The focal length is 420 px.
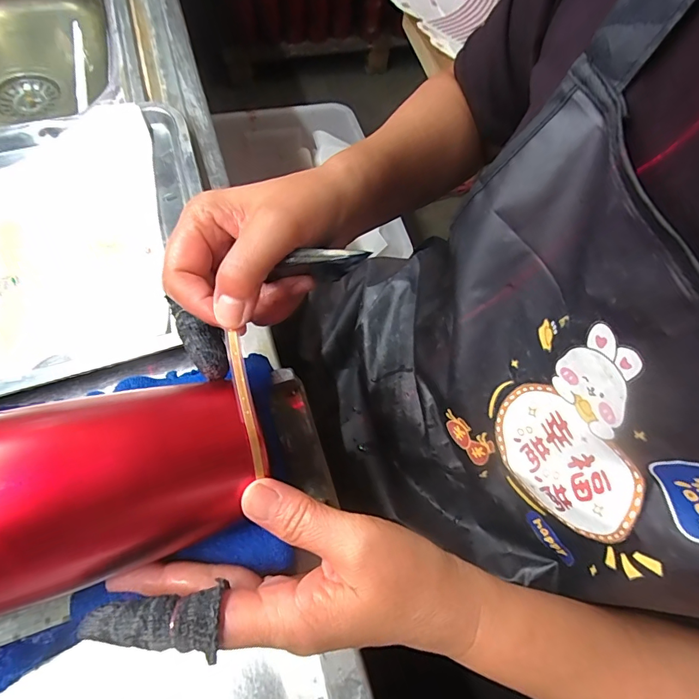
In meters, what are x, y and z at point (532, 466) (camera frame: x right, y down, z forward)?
(0.106, 0.068, 0.245)

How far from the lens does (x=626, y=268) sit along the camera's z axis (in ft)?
0.538

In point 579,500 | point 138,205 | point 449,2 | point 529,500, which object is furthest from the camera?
point 449,2

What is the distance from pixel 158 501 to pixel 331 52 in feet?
5.974

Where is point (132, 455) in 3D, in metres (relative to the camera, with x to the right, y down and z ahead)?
(-0.099, 0.048, 0.193)

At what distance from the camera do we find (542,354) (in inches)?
8.63

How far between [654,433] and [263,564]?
18.9 cm

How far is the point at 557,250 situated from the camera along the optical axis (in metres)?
0.201

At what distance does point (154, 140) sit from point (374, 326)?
289 mm

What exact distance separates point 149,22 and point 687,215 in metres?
0.622

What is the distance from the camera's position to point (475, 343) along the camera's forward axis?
9.80 inches

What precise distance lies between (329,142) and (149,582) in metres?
1.052

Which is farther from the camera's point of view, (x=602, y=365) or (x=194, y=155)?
(x=194, y=155)

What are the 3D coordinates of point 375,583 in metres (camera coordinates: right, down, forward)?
(0.011, 0.097, 0.176)

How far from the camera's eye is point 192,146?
1.286 feet

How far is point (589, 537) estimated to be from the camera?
224 mm

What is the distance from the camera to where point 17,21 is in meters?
0.608

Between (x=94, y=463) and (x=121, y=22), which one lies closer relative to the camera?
(x=94, y=463)

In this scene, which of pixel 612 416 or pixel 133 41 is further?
pixel 133 41

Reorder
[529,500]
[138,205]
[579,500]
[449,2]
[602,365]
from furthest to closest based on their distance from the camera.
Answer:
[449,2] > [138,205] > [529,500] > [579,500] > [602,365]

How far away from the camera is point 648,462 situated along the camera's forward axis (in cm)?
18.2

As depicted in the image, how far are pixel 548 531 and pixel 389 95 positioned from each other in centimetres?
166.8

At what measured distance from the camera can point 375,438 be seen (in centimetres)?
35.3
